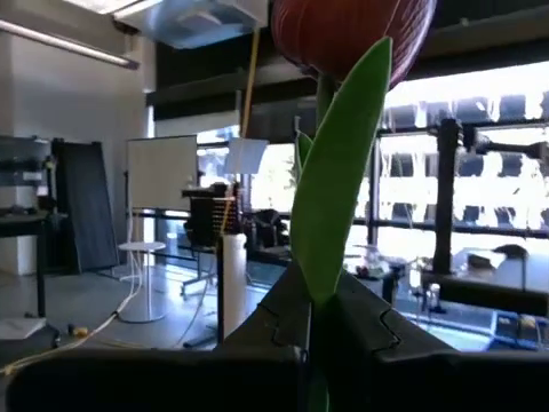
the bud located at (x=348, y=28) distance to camera (meters): 0.10
the surface at (x=541, y=62) depth estimate (meters): 2.47
the surface at (x=2, y=234) to the bud located at (x=348, y=28) dist (meters): 2.84
est. distance the surface at (x=63, y=318) to the surface at (x=56, y=339) (meters): 0.55
camera proximity the surface at (x=140, y=152) vs the surface at (x=2, y=234): surface at (x=2, y=234)
